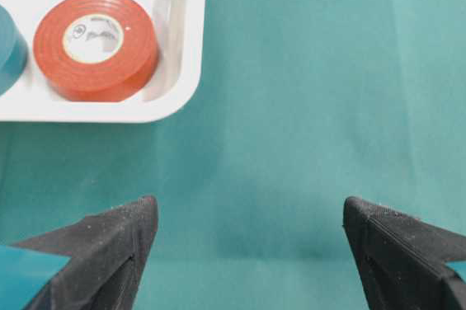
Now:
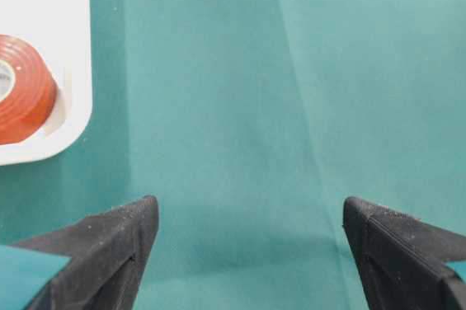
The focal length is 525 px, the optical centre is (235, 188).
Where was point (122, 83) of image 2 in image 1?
[224, 57]
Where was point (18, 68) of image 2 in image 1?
[127, 28]
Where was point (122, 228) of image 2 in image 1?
on the gripper
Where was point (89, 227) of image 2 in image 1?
on the gripper
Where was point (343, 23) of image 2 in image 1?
[455, 25]
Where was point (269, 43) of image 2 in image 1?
[376, 35]
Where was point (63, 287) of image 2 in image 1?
on the gripper
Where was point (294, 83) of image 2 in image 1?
[398, 80]
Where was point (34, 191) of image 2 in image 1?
[127, 152]
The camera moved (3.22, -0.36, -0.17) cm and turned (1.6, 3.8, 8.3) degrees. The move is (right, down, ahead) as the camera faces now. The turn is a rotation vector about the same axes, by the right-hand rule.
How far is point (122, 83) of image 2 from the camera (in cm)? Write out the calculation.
In image 1: (224, 57)
Lens distortion: small
Corrected for the turn = (224, 57) rotated by (-1.6, -3.8, -8.3) degrees = (172, 77)
Shift in x = 172 − 122 = 50 px
Pixels from centre = 172 − 235 = -63 px
Depth = (focal length × move right − pixels from centre × move ahead) ÷ shift = (525 × 3.22 − (-63) × (-0.17)) ÷ 50 = (1690.5 − 10.71) ÷ 50 = 1679.79 ÷ 50 = 33.6 cm
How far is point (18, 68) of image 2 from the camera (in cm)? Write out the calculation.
In image 1: (127, 28)
Lens distortion: small
Corrected for the turn = (127, 28) rotated by (-1.6, -3.8, -8.3) degrees = (70, 61)
Shift in x = 70 − 18 = 52 px
Pixels from centre = 70 − 235 = -165 px
Depth = (focal length × move right − pixels from centre × move ahead) ÷ shift = (525 × 3.22 − (-165) × (-0.17)) ÷ 52 = (1690.5 − 28.05) ÷ 52 = 1662.45 ÷ 52 = 32.0 cm
